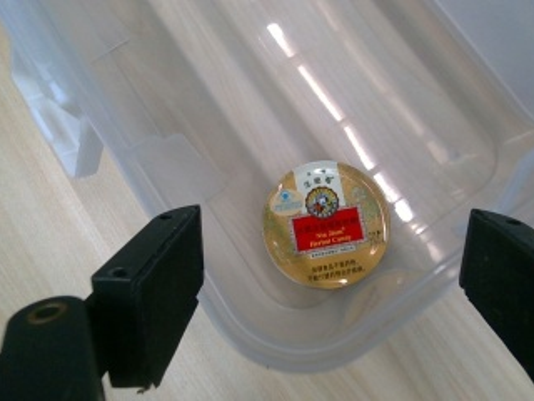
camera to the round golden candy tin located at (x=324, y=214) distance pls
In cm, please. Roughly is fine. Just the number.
20
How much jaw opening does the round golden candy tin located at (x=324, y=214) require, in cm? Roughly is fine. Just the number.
7
